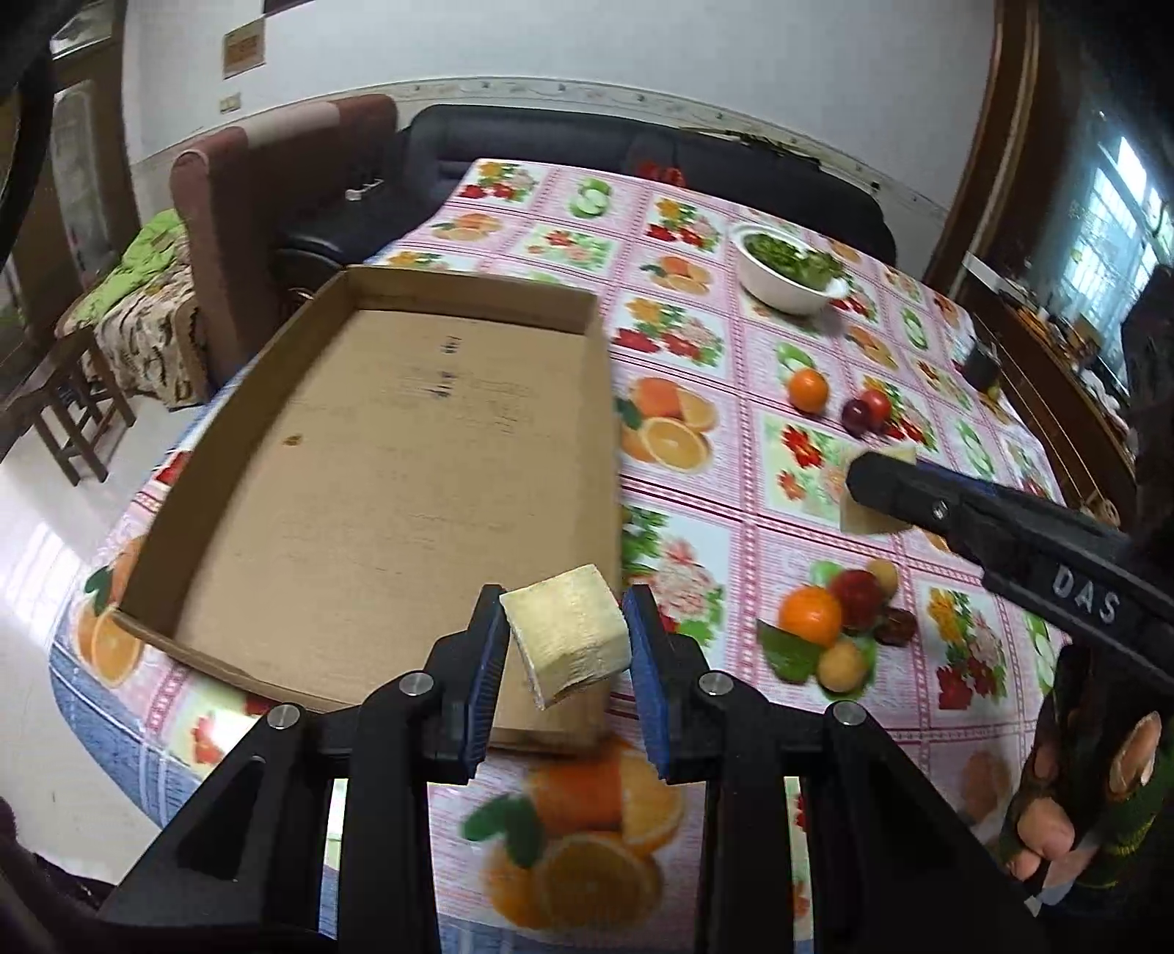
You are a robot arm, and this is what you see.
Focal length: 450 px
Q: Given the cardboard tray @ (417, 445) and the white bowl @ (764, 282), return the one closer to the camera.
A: The cardboard tray
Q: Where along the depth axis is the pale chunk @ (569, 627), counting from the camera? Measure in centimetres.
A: 10.1 centimetres
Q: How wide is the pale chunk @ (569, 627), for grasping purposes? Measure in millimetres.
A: 25 millimetres
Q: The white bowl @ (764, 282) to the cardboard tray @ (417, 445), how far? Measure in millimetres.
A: 376 millimetres
